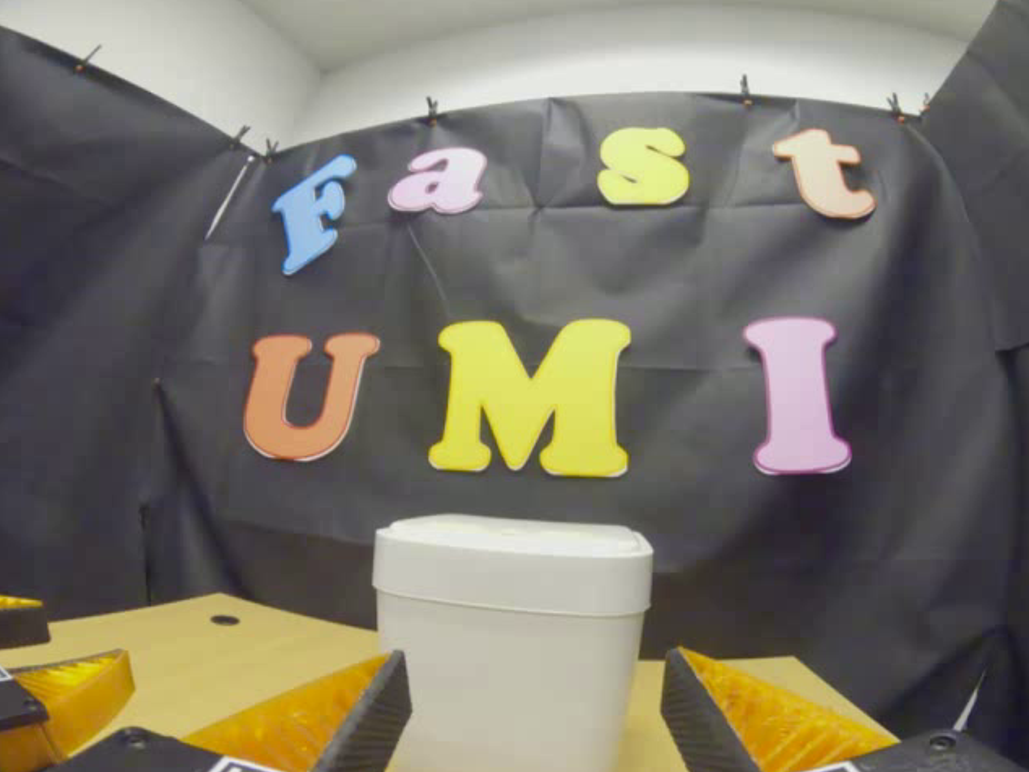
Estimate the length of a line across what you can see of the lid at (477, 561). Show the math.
Physical size: about 19.2 cm
Edges: (375, 554), (651, 574)
Apparent size = sqrt((651 - 375)^2 + (574 - 554)^2) = 277 px
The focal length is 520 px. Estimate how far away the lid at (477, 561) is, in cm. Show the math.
Distance from the camera = focal length * physical size / apparent size = 520 * 19.2 / 277 = 36.0 cm
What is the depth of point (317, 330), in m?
1.034
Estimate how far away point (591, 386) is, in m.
0.899
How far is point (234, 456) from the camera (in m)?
0.986
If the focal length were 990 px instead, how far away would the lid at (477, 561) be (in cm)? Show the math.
Distance from the camera = focal length * physical size / apparent size = 990 * 19.2 / 277 = 68.6 cm
